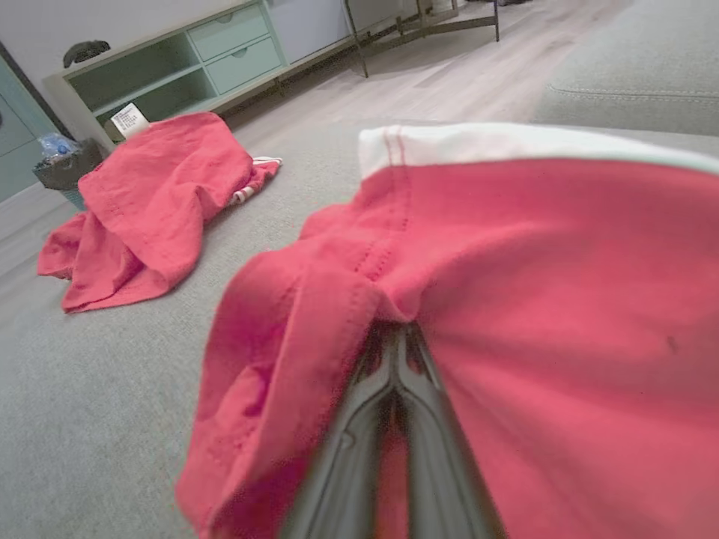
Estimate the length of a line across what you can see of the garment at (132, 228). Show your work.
Actual span ~ 22.0 cm
Opposite edges: (63, 309), (223, 123)
Apparent span = sqrt((223 - 63)**2 + (309 - 123)**2) = 245 px
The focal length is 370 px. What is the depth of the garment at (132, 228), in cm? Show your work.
Depth = focal length * actual span / apparent span = 370 * 22.0 / 245 = 33.2 cm
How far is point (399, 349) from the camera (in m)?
0.08
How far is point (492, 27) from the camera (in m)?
2.17
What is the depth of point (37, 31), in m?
1.45
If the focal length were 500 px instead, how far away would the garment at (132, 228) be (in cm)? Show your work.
Depth = focal length * actual span / apparent span = 500 * 22.0 / 245 = 44.9 cm
